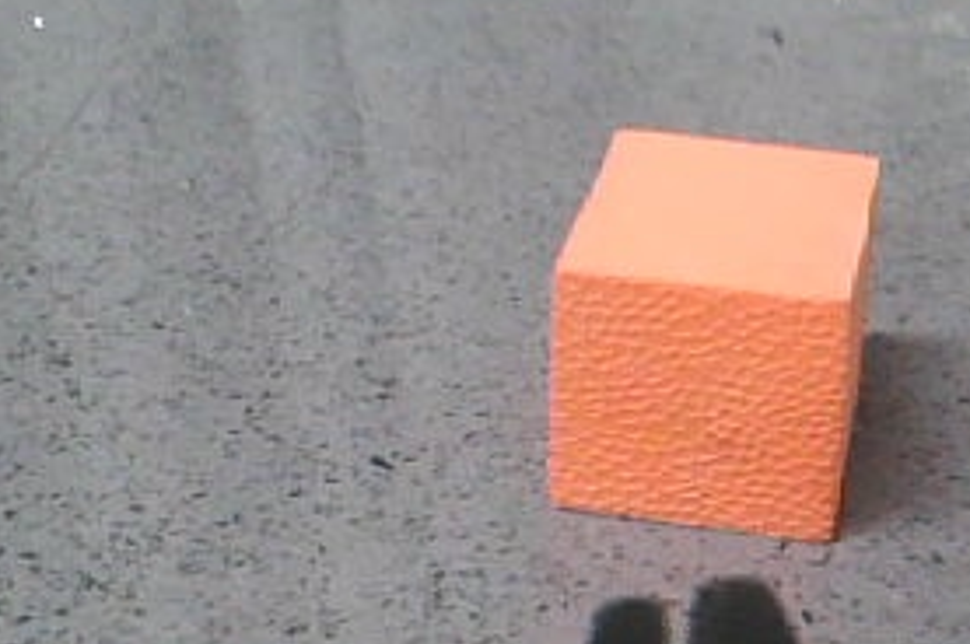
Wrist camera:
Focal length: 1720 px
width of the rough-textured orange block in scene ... 6 cm
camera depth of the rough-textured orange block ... 33 cm
